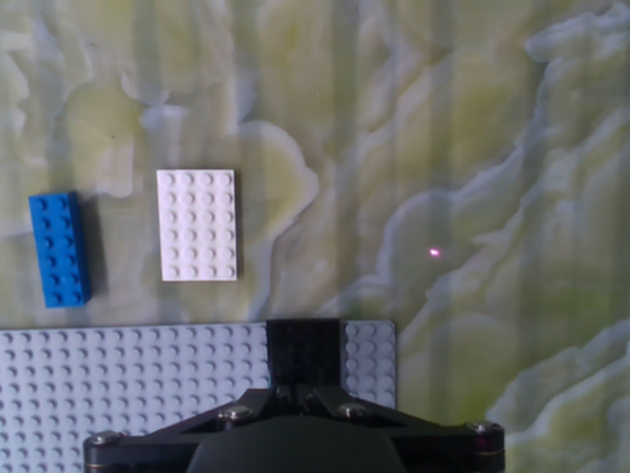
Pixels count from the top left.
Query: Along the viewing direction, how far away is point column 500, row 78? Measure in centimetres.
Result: 24.5 centimetres
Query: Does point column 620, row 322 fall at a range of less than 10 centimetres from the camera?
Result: no
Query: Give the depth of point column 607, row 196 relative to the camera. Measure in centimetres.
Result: 25.8 centimetres
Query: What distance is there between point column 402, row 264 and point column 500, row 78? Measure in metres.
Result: 0.088 metres
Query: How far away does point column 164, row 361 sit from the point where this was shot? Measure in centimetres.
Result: 26.3 centimetres
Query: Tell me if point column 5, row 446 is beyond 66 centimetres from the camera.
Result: no
